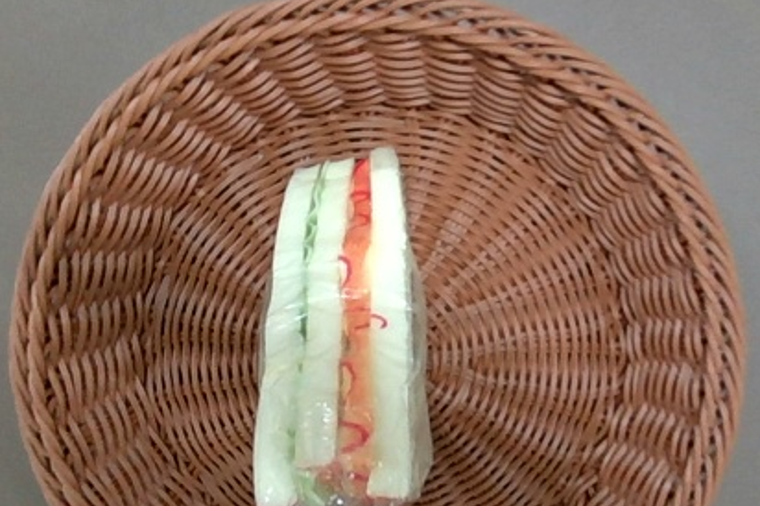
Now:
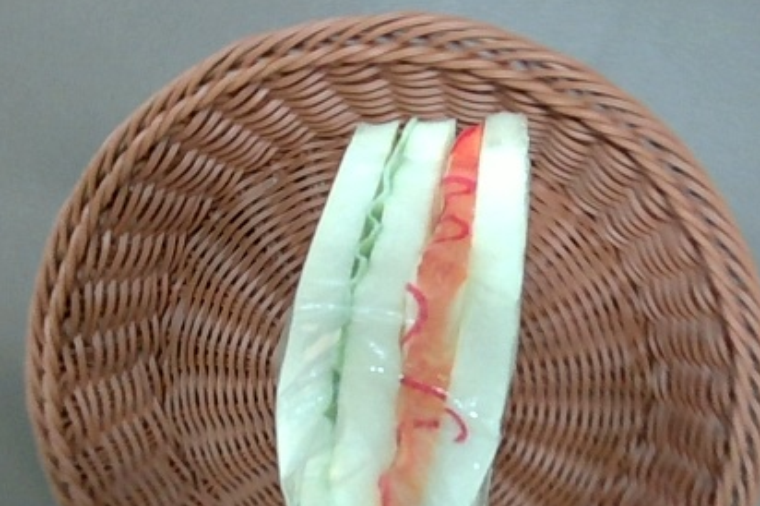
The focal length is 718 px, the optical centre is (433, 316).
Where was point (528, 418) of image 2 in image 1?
[510, 383]
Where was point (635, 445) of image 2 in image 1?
[613, 408]
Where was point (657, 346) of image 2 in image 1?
[630, 309]
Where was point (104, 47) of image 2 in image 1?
[92, 32]
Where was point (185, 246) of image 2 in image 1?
[170, 222]
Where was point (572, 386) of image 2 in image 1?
[551, 350]
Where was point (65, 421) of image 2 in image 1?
[48, 393]
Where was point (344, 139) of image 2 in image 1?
[325, 118]
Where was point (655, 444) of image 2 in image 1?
[632, 404]
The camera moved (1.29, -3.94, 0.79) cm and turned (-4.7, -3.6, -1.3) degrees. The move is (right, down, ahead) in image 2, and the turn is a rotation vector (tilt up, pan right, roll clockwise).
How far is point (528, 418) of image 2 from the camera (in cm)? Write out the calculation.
Same point in image 1: (510, 383)
Lens distortion: small
Corrected for the turn = (510, 383) rotated by (4.7, 3.6, 1.3) degrees = (555, 326)
Disparity in y = 326 − 418 = -92 px
Pixels from centre = 326 − 316 = 10 px
Depth = (focal length × move down − pixels from centre × move ahead) ÷ disparity = (718 × (-3.94) − 10 × 0.79) ÷ (-92) = (-2828.92 − 7.9) ÷ (-92) = -2836.82 ÷ (-92) = 30.8 cm
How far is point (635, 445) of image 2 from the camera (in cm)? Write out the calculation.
Same point in image 1: (613, 408)
Lens distortion: small
Corrected for the turn = (613, 408) rotated by (4.7, 3.6, 1.3) degrees = (659, 354)
Disparity in y = 354 − 445 = -91 px
Pixels from centre = 354 − 316 = 38 px
Depth = (focal length × move down − pixels from centre × move ahead) ÷ disparity = (718 × (-3.94) − 38 × 0.79) ÷ (-91) = (-2828.92 − 30.02) ÷ (-91) = -2858.94 ÷ (-91) = 31.4 cm
